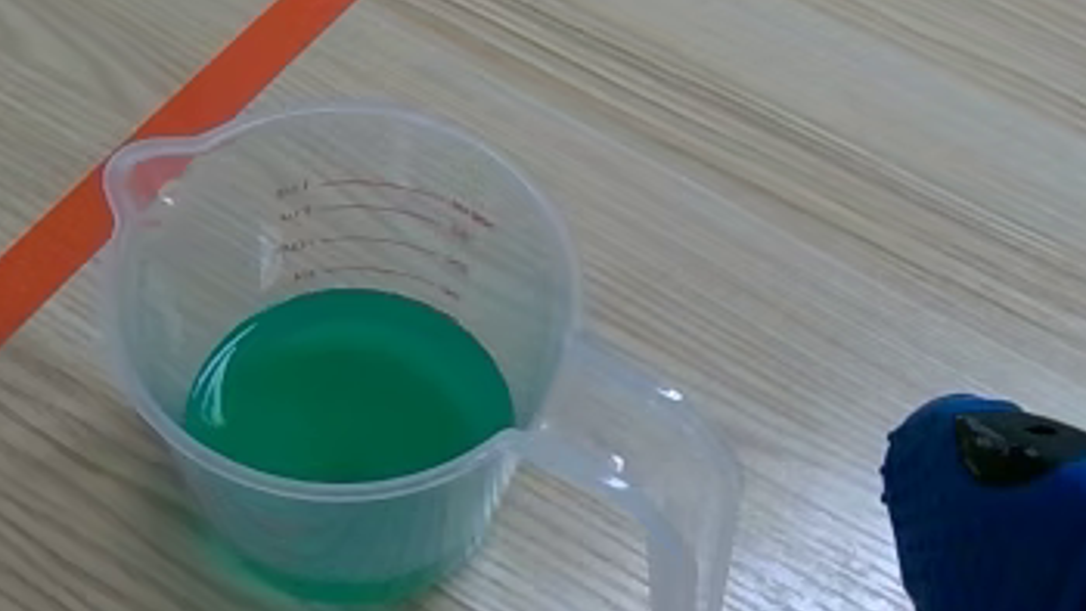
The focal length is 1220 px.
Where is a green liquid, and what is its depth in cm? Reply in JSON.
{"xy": [342, 383], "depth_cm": 29.8}
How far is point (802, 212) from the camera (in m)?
0.37
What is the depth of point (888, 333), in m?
0.35
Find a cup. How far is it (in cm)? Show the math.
Pixel: (280, 209)
Opposite edges: (366, 596), (469, 136)
Size in pixels = √((469 − 366)² + (596 − 136)²) = 471 px
True size ≈ 10.6 cm
Depth = focal length × true size ÷ size in pixels = 1220 × 10.6 ÷ 471 = 27.5 cm
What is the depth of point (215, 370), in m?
0.29
